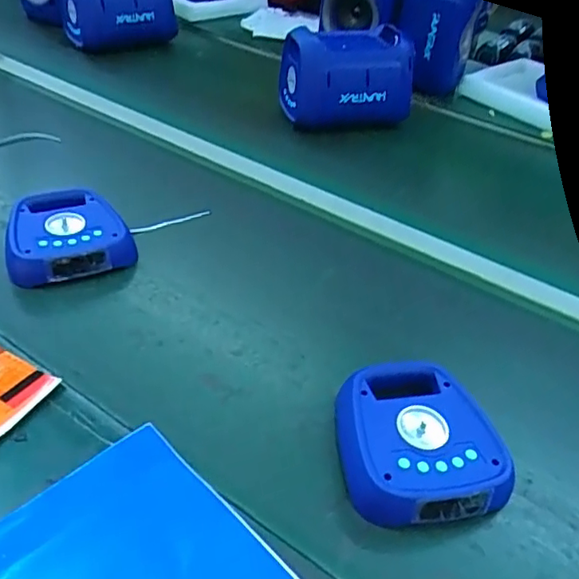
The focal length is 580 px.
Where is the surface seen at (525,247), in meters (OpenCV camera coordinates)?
(0.457, -0.081, 1.115)

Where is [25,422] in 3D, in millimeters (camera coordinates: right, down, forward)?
(-263, 132, 575)

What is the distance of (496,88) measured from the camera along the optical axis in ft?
3.851

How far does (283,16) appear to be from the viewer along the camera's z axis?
1.385 m

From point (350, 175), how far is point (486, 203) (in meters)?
0.271

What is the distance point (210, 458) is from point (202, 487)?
0.044 metres

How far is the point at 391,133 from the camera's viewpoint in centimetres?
109.3

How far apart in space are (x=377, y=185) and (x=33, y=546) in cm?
86.8

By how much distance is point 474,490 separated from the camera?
52.4 centimetres

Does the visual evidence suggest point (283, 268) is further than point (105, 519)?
Yes

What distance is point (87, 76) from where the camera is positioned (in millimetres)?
1116

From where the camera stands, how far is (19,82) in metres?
1.090

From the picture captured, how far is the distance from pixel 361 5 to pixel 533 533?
0.961m

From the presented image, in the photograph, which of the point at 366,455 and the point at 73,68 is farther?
the point at 73,68

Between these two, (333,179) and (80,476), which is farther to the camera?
(333,179)

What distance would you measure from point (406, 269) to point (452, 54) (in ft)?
1.966

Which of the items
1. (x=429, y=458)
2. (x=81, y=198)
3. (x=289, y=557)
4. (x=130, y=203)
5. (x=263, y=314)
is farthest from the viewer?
(x=130, y=203)

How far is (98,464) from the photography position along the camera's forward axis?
529 millimetres

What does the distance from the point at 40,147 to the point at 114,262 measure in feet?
1.187

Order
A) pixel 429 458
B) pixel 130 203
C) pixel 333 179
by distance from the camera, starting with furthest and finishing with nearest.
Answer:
pixel 333 179 > pixel 130 203 > pixel 429 458

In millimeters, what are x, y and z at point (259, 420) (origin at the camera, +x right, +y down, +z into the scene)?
(-32, 140, 616)

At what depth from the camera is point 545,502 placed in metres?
0.555

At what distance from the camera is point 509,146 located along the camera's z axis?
107.8cm
